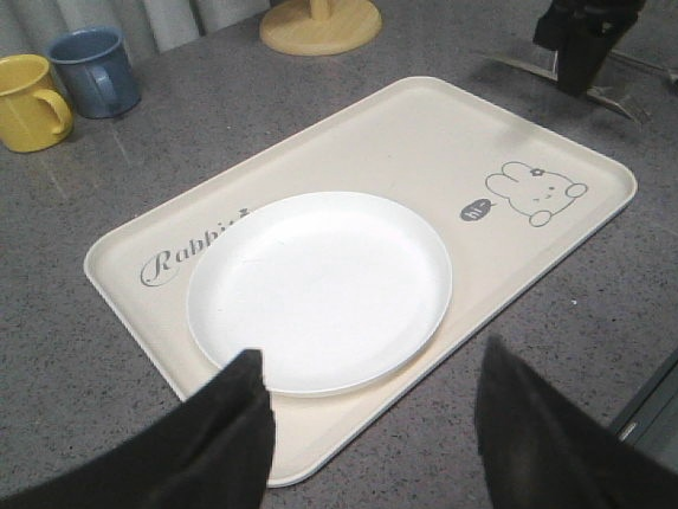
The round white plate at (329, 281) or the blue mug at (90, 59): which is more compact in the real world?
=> The blue mug
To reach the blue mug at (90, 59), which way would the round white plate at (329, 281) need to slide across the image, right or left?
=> Left
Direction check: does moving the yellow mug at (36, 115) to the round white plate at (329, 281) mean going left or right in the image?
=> Right
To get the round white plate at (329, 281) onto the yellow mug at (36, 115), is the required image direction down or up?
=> Up
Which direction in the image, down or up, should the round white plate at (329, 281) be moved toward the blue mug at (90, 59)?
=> Up
